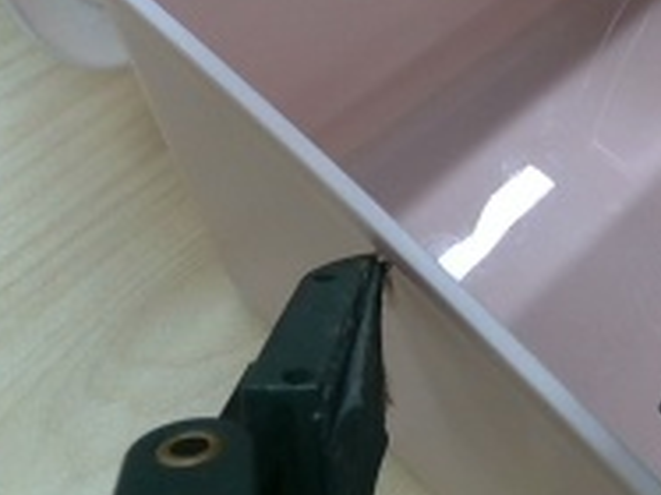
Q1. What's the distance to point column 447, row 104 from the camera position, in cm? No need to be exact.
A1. 26 cm

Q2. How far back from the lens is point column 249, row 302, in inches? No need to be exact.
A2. 9 in

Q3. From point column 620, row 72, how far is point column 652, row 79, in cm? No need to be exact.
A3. 1 cm

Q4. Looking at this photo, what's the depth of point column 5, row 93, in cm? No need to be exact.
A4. 27 cm

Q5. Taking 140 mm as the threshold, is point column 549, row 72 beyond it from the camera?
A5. yes

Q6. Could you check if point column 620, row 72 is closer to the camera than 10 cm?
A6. no

